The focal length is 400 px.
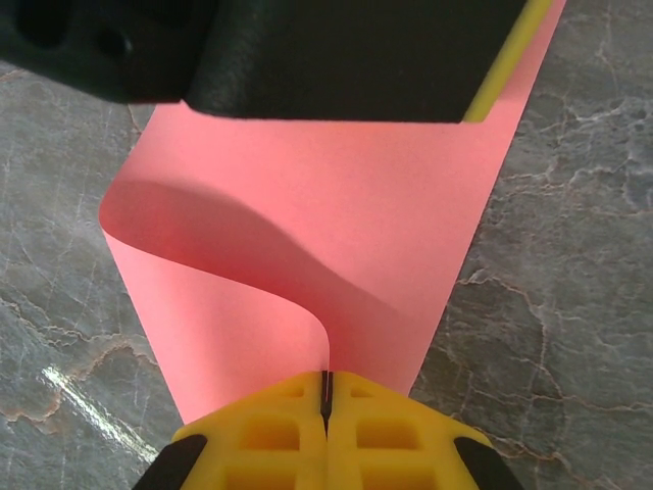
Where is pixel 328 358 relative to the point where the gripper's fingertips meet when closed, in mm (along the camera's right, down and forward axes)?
(-1, -6, 4)

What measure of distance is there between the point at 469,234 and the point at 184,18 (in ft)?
0.248

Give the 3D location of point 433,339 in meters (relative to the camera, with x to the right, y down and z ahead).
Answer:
(0.025, 0.024, 0.097)

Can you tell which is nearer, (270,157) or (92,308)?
(270,157)

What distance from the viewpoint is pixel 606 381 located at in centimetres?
8.7

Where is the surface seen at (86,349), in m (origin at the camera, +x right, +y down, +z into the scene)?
(-0.079, 0.035, 0.127)

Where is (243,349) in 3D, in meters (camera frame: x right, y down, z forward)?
(-0.023, 0.028, 0.103)

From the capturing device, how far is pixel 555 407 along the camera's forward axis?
9.0 centimetres

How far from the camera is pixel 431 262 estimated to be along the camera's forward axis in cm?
9.5

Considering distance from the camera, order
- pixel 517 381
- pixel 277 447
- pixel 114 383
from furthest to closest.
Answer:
1. pixel 114 383
2. pixel 517 381
3. pixel 277 447

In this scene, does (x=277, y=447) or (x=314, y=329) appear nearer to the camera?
(x=277, y=447)

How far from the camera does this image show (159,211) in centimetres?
11.2

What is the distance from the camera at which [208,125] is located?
0.107 metres

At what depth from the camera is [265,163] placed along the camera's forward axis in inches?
4.07

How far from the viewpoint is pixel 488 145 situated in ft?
0.302

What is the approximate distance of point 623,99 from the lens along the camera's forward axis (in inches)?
3.35

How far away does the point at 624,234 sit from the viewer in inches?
3.36

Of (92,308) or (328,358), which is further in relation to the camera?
(92,308)

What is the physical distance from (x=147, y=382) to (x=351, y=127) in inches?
3.79

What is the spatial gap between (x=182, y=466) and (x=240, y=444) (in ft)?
0.038

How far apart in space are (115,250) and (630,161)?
13.3 centimetres

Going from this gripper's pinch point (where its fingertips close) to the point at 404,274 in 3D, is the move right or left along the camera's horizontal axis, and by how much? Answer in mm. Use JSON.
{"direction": "right", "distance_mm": 17}

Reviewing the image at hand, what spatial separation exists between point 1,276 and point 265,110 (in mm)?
146

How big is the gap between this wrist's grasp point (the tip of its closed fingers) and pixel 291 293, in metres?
0.026

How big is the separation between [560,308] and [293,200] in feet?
0.222

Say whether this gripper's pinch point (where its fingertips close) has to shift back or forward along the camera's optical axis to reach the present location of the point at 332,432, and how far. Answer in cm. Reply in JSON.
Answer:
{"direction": "back", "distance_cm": 2.9}

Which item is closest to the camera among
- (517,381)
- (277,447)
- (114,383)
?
(277,447)
